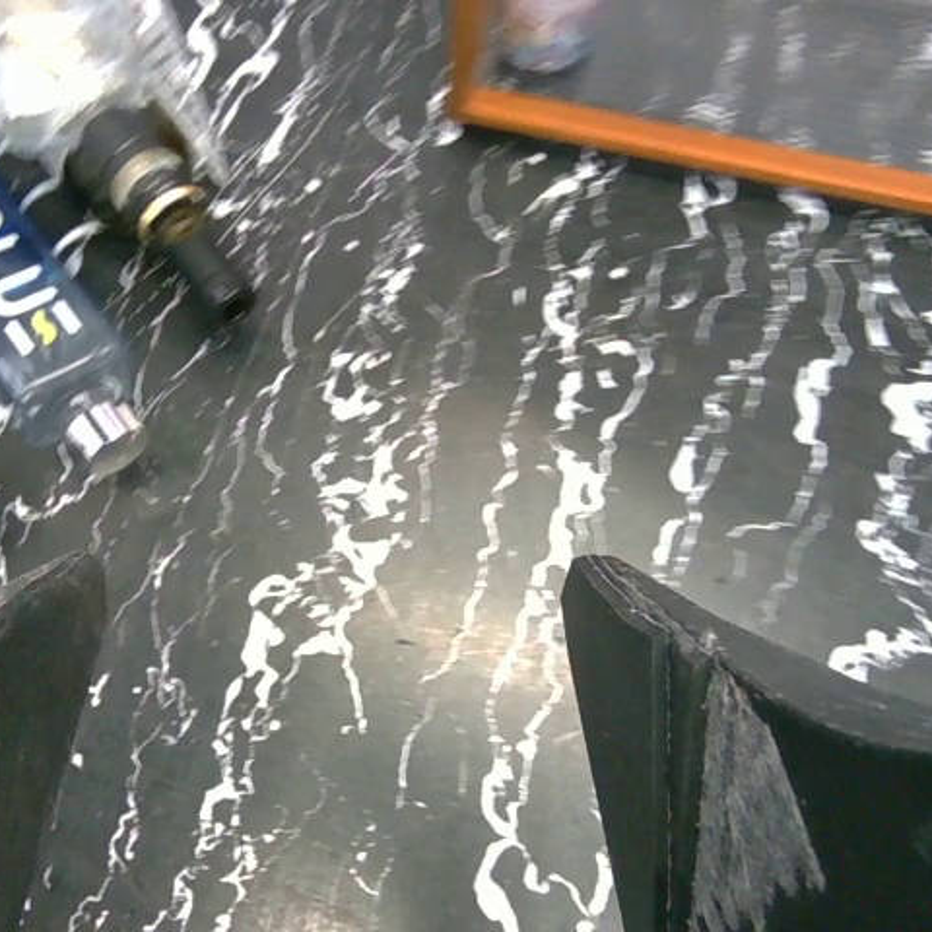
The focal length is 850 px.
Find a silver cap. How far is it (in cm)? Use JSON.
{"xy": [107, 435], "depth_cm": 40.7}
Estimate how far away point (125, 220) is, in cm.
33.6
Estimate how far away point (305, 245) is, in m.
0.50
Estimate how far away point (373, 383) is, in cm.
46.9
